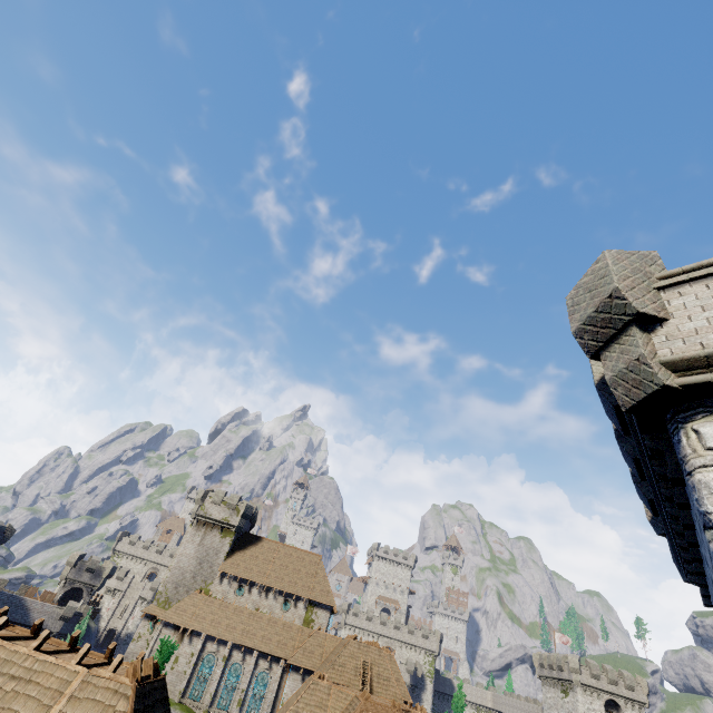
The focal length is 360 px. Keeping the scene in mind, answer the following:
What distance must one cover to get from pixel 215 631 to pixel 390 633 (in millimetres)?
49188

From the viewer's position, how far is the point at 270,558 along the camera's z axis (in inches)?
1898

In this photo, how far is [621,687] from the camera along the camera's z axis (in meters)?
51.9

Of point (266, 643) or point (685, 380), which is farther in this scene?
point (266, 643)

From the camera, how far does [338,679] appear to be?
29.5 m

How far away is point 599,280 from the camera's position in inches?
277

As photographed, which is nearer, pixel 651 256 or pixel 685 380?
pixel 685 380

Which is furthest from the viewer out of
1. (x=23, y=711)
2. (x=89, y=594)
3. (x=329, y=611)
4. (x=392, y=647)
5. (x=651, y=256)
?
(x=392, y=647)

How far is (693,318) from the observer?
5.88 metres

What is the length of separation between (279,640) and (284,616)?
11.4ft

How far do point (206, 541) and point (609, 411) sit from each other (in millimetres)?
51912

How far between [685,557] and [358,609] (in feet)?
268

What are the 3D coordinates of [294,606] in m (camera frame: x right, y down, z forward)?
(-7.67, 31.02, 44.22)

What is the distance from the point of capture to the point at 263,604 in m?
43.9

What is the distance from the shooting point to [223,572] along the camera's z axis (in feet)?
147

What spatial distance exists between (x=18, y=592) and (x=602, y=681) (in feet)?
282

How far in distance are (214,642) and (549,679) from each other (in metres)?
53.7

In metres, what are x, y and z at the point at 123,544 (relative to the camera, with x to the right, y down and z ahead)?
(-49.35, 39.69, 75.38)

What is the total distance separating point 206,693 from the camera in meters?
36.4

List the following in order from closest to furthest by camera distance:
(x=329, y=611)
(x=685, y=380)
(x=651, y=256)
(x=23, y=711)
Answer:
(x=685, y=380) → (x=651, y=256) → (x=23, y=711) → (x=329, y=611)

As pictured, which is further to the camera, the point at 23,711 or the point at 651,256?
the point at 23,711

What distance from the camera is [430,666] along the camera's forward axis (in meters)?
71.6

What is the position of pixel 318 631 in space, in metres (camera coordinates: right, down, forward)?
(-4.26, 30.45, 39.53)
